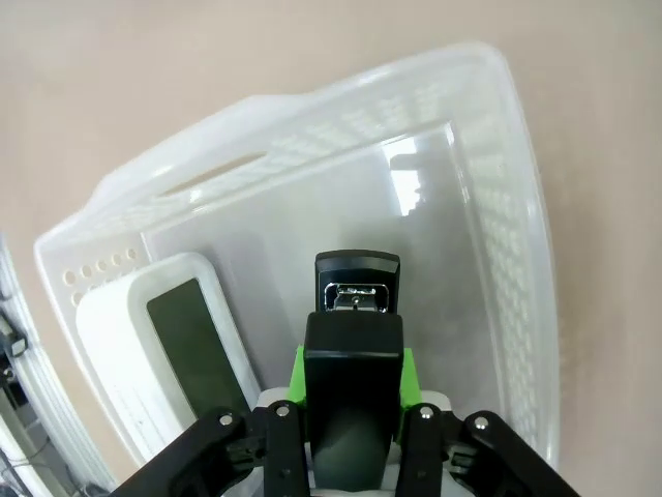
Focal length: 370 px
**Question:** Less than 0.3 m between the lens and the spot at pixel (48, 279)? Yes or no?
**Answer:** yes

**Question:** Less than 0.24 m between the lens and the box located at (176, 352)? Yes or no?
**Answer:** yes

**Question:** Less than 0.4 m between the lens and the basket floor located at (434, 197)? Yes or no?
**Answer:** yes

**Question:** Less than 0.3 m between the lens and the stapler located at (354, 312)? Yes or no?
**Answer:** yes

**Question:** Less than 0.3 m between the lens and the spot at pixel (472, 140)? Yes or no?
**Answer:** yes

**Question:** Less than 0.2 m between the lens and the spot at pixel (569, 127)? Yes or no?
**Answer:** yes

